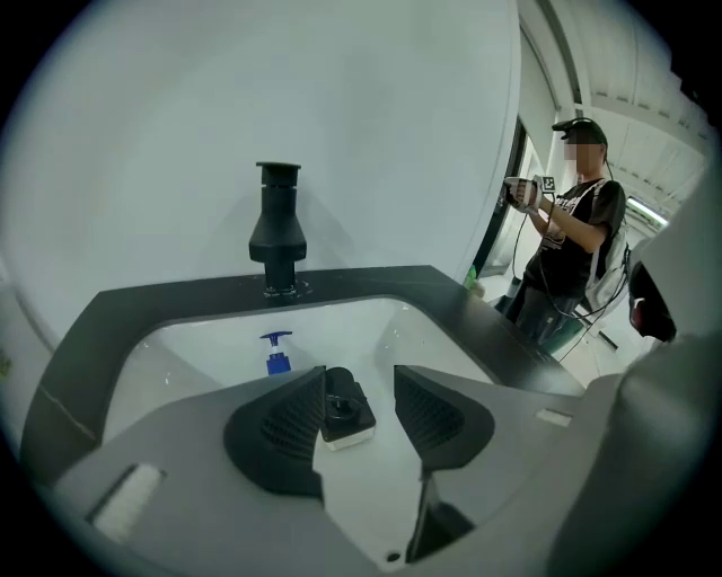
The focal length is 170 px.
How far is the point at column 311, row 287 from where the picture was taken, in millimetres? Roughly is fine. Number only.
277
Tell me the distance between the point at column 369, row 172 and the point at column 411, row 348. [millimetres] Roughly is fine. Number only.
325
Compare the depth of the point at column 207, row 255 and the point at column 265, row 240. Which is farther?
point at column 207, row 255
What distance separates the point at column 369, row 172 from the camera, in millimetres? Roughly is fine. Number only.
279
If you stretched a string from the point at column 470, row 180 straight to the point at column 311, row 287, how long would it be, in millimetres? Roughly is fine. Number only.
519
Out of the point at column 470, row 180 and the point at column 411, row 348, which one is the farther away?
point at column 470, row 180
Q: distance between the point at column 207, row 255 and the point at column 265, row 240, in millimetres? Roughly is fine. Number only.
216
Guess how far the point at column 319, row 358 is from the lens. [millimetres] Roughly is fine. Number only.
269
